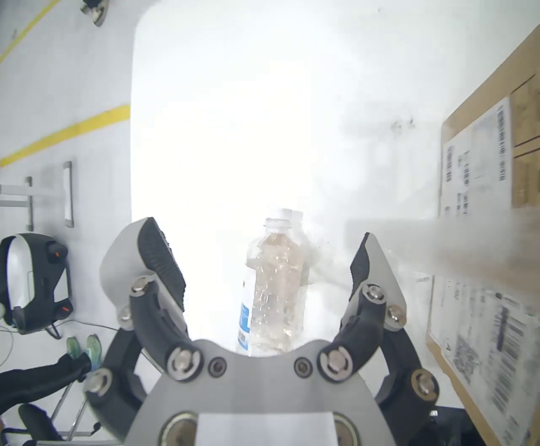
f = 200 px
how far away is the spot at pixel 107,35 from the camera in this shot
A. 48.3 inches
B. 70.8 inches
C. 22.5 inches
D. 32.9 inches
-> A
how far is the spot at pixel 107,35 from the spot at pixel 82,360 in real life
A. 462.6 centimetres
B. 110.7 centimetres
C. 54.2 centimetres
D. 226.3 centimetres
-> D
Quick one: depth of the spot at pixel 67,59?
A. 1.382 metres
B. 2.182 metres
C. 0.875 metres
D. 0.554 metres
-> A
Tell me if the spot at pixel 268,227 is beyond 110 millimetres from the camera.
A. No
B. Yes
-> B
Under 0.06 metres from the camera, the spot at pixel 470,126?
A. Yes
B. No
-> B
